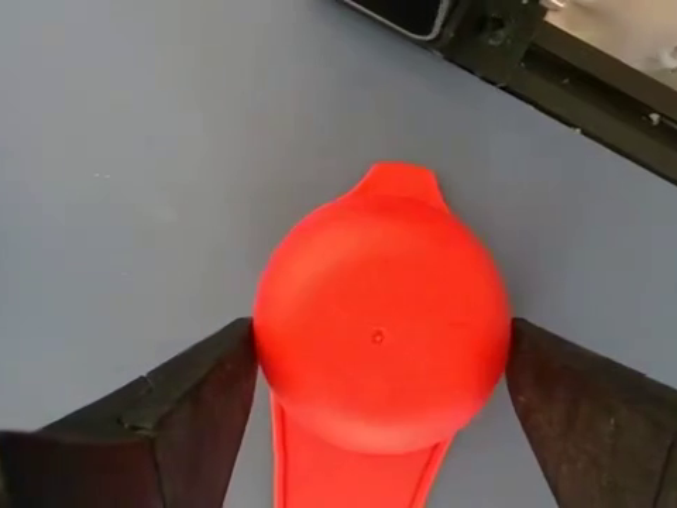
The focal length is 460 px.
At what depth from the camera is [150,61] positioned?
0.118 metres

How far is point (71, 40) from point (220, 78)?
1.68 inches

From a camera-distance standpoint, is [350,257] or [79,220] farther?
[79,220]

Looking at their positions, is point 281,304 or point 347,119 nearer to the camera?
point 281,304

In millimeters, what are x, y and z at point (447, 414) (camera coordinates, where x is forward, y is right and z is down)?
(90, 22, 32)

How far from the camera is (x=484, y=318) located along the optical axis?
90 millimetres

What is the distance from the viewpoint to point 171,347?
4.65 inches

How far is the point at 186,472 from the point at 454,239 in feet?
0.207

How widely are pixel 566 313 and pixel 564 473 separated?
4.0 cm

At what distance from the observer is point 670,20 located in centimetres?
10.1

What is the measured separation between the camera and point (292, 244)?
0.095m

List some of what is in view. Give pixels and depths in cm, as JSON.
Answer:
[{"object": "red measuring cup", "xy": [381, 336], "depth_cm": 8.9}]

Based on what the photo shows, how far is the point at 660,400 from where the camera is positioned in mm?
66

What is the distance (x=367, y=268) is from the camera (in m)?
0.090

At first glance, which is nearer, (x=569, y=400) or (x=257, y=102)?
(x=569, y=400)

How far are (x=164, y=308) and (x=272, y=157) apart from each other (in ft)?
0.157

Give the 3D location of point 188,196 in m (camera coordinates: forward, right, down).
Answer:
(0.117, -0.038, -0.015)

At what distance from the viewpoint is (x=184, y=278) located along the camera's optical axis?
0.118 m
